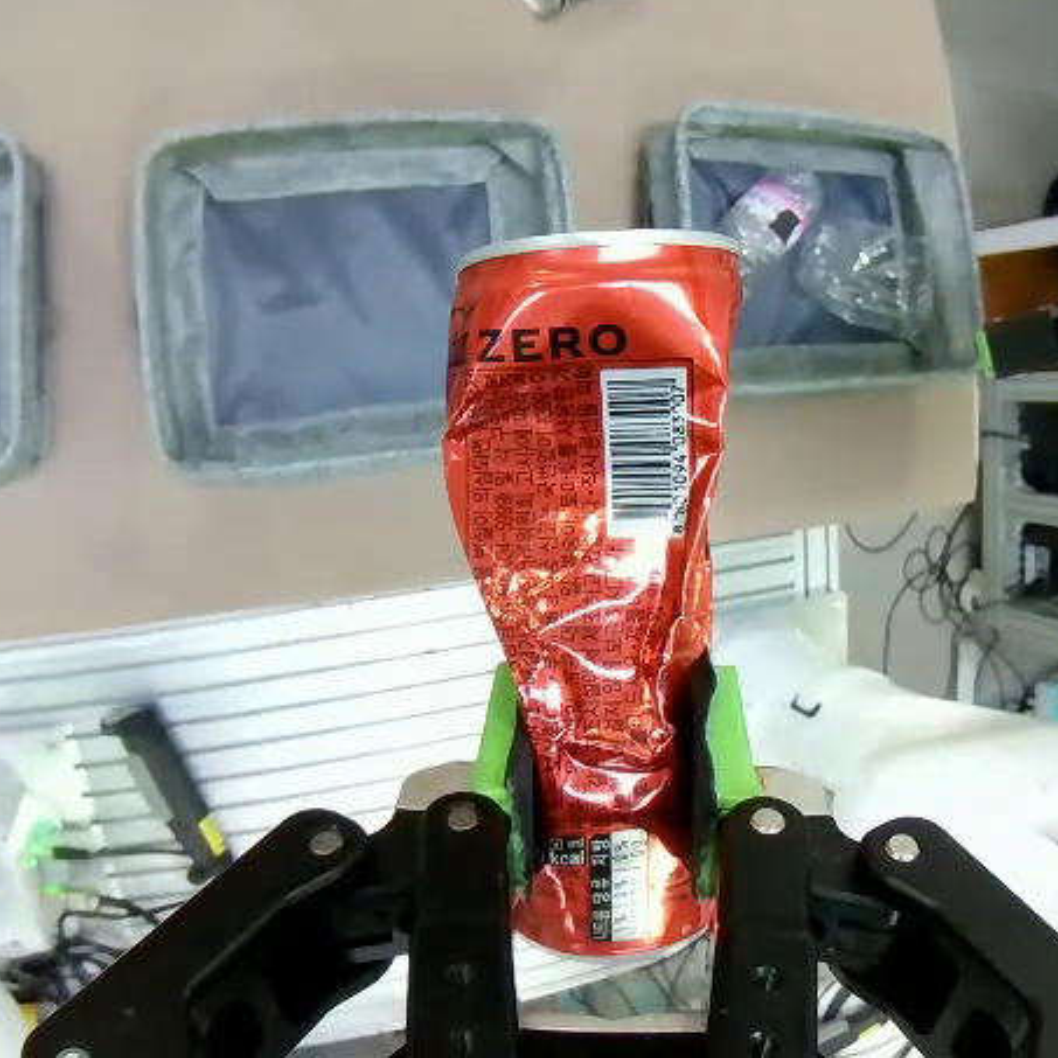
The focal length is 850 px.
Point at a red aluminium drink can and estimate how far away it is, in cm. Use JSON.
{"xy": [589, 335], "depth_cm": 12.7}
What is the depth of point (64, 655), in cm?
66.3
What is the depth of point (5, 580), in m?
0.513
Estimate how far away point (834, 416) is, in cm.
72.5
